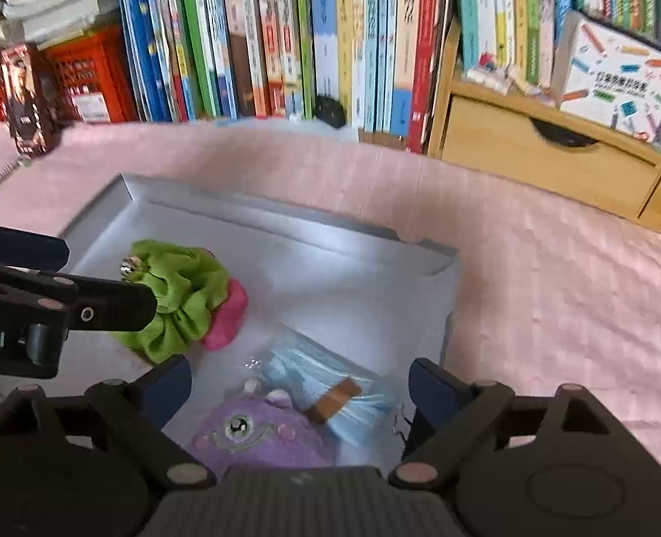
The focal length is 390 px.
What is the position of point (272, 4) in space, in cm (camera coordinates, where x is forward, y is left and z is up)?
(34.0, 5.5, 27.5)

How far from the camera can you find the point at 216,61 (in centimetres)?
39.8

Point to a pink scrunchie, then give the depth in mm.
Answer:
[229, 315], 231 mm

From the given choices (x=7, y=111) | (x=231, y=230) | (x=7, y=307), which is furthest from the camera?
(x=7, y=111)

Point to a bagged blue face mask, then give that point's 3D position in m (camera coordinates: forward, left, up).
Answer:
(324, 373), at (0.220, 0.003, -0.060)

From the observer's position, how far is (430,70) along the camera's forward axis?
325mm

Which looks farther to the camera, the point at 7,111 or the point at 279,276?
the point at 7,111

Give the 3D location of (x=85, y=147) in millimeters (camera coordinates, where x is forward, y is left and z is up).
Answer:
(408, 304, 153)

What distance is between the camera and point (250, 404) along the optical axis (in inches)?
7.34

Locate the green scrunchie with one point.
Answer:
[182, 300]

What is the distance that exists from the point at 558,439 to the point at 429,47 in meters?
0.342

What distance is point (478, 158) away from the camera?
358 mm

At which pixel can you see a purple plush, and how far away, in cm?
(255, 437), 17.4 cm

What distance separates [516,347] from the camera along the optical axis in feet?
0.813

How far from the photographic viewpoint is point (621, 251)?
30.6 centimetres

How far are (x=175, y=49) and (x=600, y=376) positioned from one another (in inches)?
20.29

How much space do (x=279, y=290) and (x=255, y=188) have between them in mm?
124

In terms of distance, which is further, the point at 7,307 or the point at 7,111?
the point at 7,111

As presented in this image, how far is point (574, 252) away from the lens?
303 millimetres

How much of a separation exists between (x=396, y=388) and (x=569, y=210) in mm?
265

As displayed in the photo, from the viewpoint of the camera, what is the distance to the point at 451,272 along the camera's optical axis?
10.11 inches

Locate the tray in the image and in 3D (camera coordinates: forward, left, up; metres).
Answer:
[282, 226], at (0.296, 0.036, 0.032)
